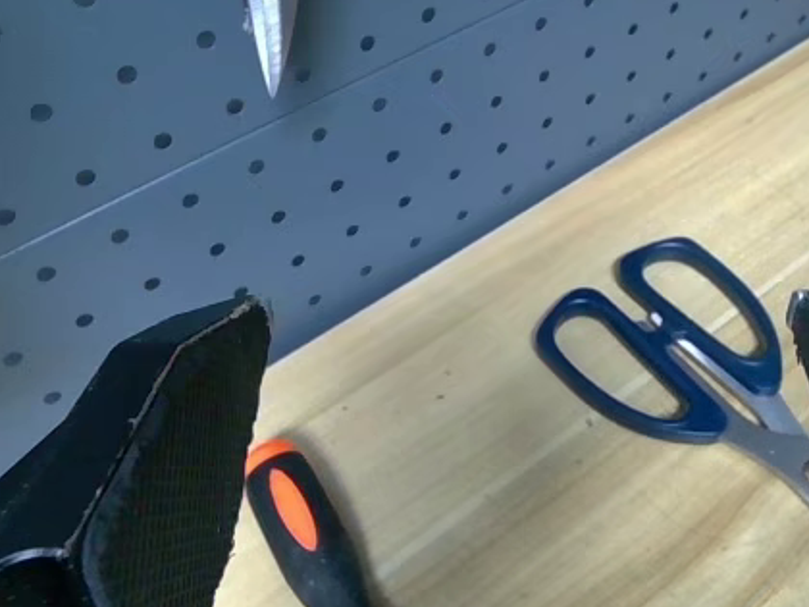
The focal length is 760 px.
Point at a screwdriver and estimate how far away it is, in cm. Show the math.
Location: (320, 561)
Edges: (297, 598), (361, 563)
Size in pixels = √((361 - 297)² + (598 - 563)²) = 73 px
Physical size ≈ 2.2 cm
Distance from the camera = focal length · physical size / size in pixels = 760 · 2.2 / 73 = 22.9 cm
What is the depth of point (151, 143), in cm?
23.1
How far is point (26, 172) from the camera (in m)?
0.215
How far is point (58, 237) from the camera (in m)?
0.233
